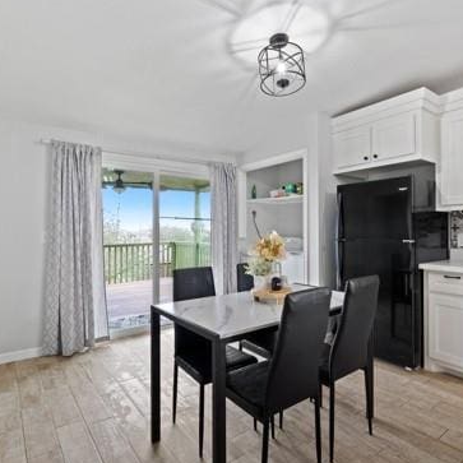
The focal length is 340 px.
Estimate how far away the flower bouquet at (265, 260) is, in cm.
225.6
